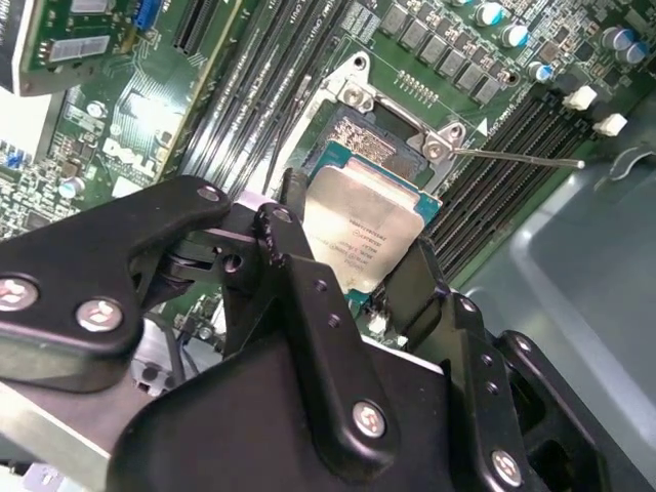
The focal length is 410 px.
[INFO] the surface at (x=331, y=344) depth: 71mm.
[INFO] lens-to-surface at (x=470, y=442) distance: 69mm.
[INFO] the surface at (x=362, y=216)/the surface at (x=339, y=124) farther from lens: The surface at (x=339, y=124).
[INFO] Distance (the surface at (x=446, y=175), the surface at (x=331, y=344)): 156mm.
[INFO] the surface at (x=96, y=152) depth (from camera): 202mm.
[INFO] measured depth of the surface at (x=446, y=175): 205mm.
